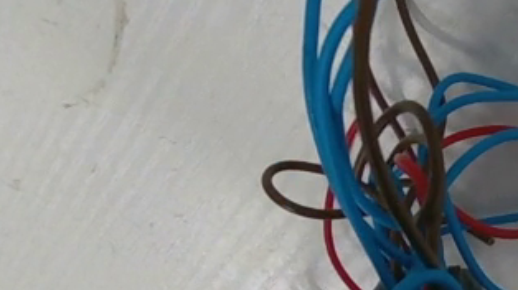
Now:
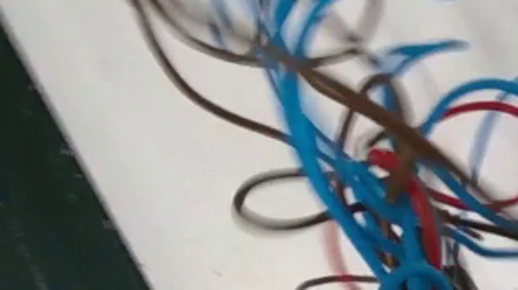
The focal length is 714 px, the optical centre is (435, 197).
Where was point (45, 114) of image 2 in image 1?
out of view
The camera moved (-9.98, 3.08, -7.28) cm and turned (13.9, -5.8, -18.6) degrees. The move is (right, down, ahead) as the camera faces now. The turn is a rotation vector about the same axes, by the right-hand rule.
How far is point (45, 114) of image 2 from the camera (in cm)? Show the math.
Match in image 1: out of view, so can't triangulate
Estimated depth ≈ 36.7 cm
